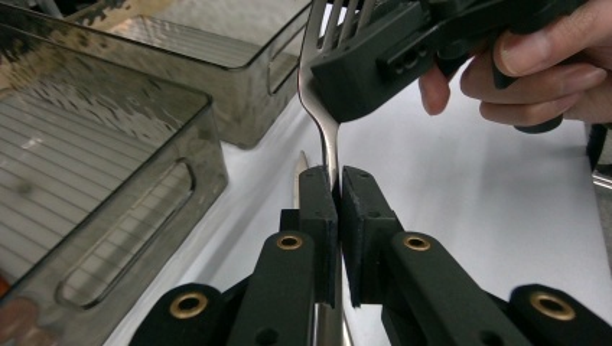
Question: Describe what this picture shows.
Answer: Black gripper jaws hold a metal fork over a white surface beside clear grey plastic bins, while a hand holds another black gripper device near the fork's tines.

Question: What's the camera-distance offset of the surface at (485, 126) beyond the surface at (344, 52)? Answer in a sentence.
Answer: Along the viewing axis, the surface at (485, 126) lies beyond the surface at (344, 52) by 18.2cm.

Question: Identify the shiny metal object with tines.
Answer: It is a metal fork.

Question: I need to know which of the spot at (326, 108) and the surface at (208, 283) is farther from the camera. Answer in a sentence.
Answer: In terms of distance to the camera, between the spot at (326, 108) and the surface at (208, 283) the larger belongs to the surface at (208, 283).

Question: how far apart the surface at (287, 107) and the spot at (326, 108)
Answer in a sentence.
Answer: distance from the surface at (287, 107) to the spot at (326, 108) is roughly 19.7cm

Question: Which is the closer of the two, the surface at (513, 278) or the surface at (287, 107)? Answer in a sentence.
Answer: The nearer to the camera, of the surface at (513, 278) and the surface at (287, 107), is the surface at (513, 278).

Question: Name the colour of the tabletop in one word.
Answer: White

